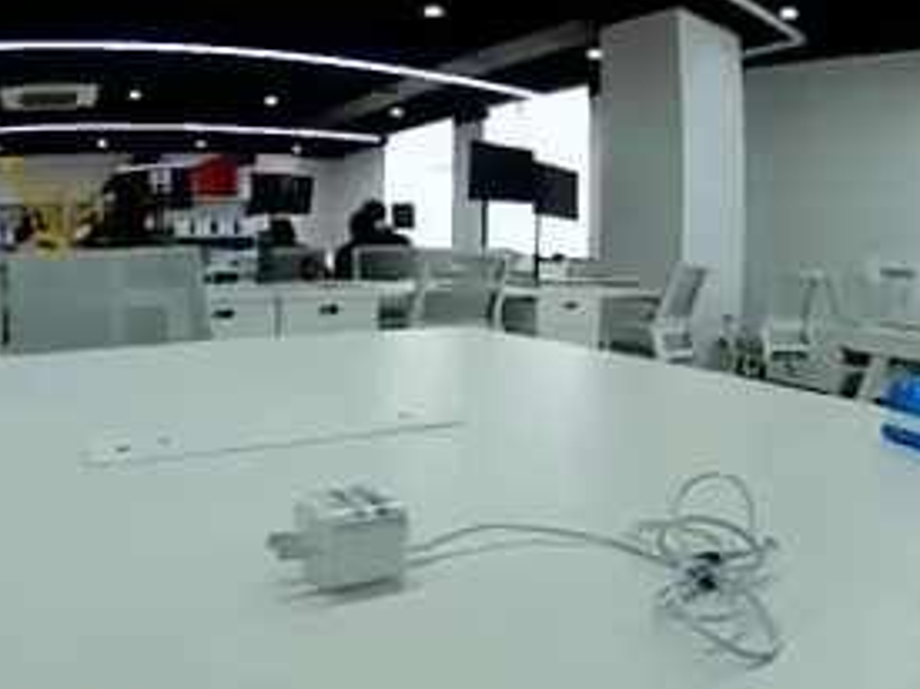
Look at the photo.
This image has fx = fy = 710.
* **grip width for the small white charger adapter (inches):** 2
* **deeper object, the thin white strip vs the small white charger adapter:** thin white strip
